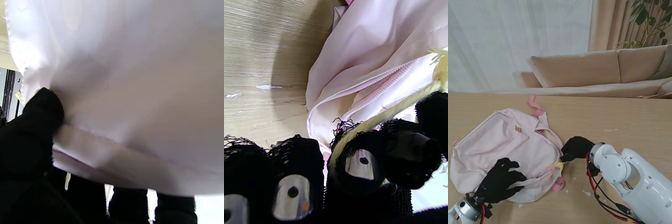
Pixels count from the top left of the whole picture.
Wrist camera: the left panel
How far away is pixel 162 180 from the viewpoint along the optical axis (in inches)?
3.84

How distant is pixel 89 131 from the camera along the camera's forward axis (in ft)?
0.312

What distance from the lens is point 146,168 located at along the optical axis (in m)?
0.096

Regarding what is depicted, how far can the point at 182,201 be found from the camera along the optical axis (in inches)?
4.05

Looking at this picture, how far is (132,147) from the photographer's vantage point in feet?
0.315

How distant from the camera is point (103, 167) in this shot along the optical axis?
3.67 inches

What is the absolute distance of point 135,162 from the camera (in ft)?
0.313

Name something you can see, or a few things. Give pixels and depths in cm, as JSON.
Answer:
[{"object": "pink fabric", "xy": [116, 156], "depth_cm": 9.4}]

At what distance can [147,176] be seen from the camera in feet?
0.317
